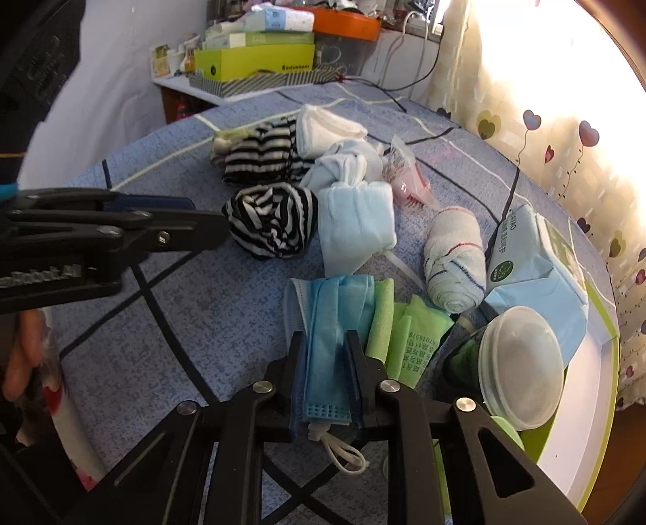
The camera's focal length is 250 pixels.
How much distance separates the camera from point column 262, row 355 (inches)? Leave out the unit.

5.2

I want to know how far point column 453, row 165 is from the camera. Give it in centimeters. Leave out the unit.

29.6

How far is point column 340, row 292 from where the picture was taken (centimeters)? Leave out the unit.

12.7

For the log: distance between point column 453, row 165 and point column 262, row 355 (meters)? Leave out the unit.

0.342

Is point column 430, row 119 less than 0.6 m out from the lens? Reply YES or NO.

YES.

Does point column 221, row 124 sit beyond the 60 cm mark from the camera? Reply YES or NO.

NO.

